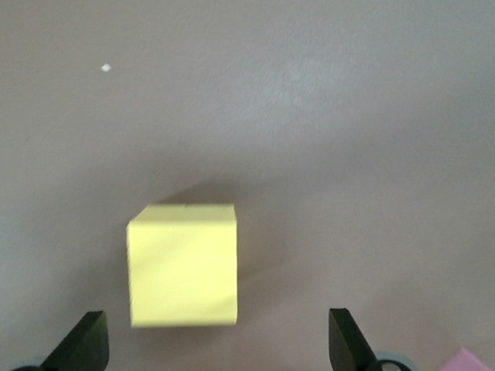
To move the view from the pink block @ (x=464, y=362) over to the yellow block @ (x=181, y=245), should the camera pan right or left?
Left.
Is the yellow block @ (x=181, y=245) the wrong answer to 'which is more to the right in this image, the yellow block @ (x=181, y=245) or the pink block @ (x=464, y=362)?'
Yes.
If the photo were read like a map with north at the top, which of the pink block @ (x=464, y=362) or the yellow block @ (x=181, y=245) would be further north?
The yellow block.
